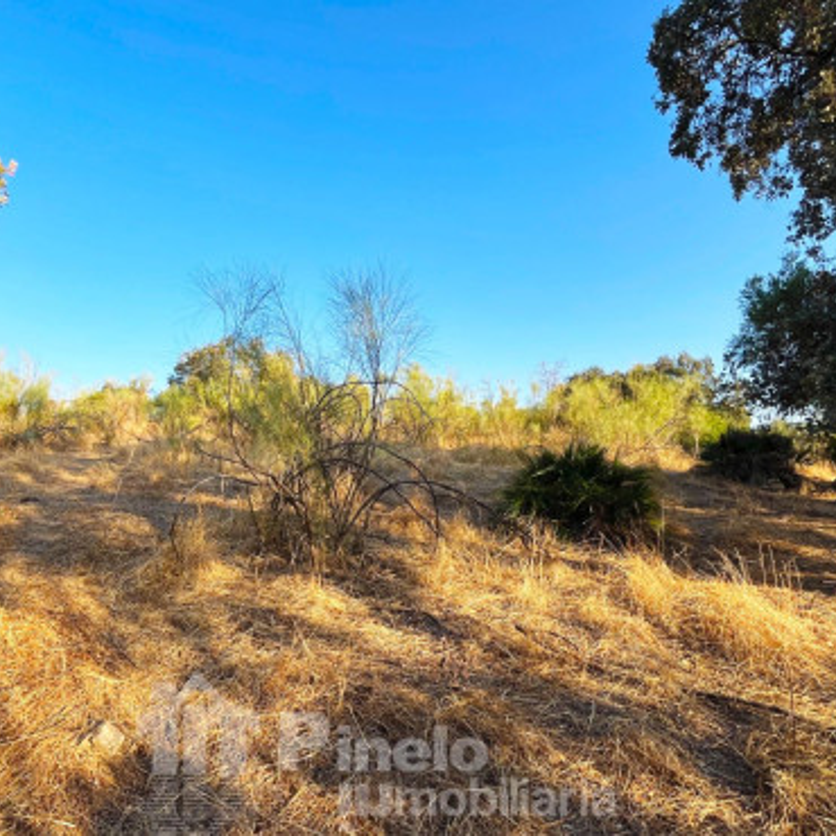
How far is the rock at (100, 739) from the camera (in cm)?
184.5
